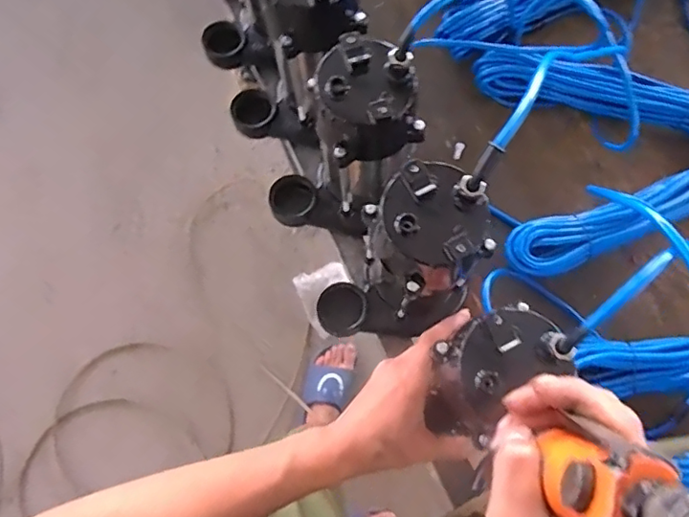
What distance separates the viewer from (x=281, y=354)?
1.452m

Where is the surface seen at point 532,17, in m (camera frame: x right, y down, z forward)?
(0.248, -0.318, 0.689)

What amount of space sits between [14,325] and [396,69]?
189.6 centimetres

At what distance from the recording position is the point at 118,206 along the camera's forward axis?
1593 mm

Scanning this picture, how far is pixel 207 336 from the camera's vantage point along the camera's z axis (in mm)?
1487

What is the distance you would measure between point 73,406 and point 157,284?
411 millimetres

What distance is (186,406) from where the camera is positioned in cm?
148.4

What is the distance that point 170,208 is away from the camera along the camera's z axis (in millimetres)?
1582

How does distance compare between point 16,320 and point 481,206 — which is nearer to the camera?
point 481,206

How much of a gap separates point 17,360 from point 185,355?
2.998ft

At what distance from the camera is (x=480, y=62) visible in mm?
664

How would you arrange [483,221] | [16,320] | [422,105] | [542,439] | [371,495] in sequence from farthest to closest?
[16,320], [371,495], [422,105], [483,221], [542,439]

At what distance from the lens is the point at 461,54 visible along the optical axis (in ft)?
2.258

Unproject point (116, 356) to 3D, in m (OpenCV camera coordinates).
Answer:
(-0.544, 0.230, 1.439)

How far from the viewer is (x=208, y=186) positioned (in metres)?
1.579

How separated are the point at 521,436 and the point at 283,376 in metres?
1.193

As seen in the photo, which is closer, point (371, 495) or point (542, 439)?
point (542, 439)

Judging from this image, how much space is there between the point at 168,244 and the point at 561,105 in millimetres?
1247

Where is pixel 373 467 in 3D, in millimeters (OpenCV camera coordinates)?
(27, 172, 482)

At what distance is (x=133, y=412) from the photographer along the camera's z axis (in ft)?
4.825

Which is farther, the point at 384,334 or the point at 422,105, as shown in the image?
the point at 422,105

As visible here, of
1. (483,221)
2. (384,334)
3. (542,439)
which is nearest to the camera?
(542,439)

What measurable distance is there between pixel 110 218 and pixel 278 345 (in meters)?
0.597
